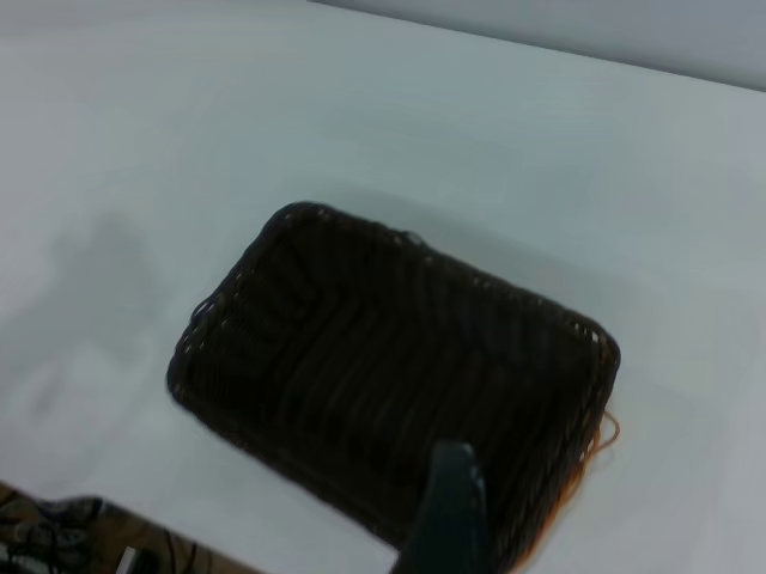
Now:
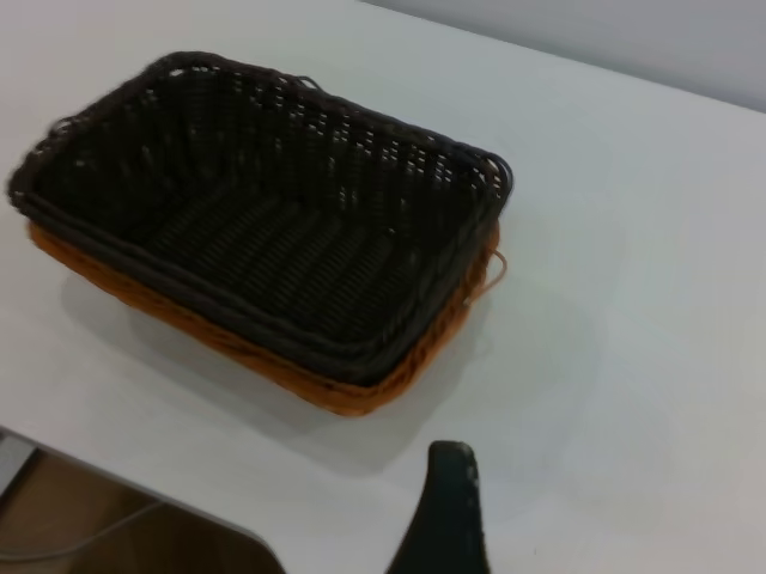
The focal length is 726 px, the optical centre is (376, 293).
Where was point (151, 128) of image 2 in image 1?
[277, 277]
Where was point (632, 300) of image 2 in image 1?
[760, 403]
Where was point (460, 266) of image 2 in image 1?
[567, 461]
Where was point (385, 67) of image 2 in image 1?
[493, 128]
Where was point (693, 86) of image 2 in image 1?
out of view
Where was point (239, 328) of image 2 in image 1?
[372, 525]
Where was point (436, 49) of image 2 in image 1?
[545, 96]
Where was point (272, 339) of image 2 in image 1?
[400, 538]
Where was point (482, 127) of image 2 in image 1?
[597, 194]
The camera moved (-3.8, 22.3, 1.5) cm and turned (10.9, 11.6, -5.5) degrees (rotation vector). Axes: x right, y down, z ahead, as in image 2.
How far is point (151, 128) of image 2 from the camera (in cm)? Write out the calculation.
Match in image 1: (277, 277)
Lens distortion: small
With the camera's turn undone = (277, 277) rotated by (-10.9, -11.6, 5.5) degrees = (113, 402)
Shift in y = 402 - 128 = 274 px
Pixels from centre = 402 - 293 = 109 px
Depth = (focal length * move down - pixels from centre * move ahead) / shift = (726 * 22.3 - 109 * 1.5) / 274 = (16189.8 - 163.5) / 274 = 16026.3 / 274 = 58.5 cm
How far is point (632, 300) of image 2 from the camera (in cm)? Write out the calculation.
Match in image 1: (760, 403)
Lens distortion: small
With the camera's turn undone = (760, 403) rotated by (-10.9, -11.6, 5.5) degrees = (584, 564)
Shift in y = 564 - 300 = 264 px
Pixels from centre = 564 - 293 = 271 px
Depth = (focal length * move down - pixels from centre * move ahead) / shift = (726 * 22.3 - 271 * 1.5) / 264 = (16189.8 - 406.5) / 264 = 15783.3 / 264 = 59.8 cm
